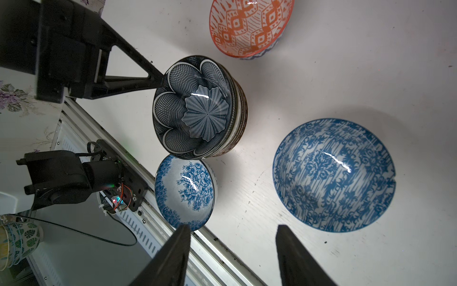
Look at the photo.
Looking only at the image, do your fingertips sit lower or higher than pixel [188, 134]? lower
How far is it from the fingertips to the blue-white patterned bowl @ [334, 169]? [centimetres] 18.4 cm
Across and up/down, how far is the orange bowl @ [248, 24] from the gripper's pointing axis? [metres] right by 0.028 m, then up by 0.131 m
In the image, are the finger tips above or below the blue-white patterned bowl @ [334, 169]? below
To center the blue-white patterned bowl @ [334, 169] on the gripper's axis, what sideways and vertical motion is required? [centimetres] right by 13.9 cm, then down by 3.8 cm
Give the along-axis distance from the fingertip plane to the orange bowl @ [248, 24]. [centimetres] 24.9 cm
